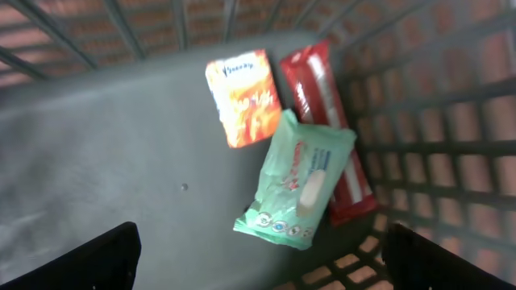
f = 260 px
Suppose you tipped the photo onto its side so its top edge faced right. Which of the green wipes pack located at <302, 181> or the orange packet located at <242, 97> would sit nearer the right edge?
The orange packet.
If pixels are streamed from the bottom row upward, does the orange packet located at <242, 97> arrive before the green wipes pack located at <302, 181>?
No.
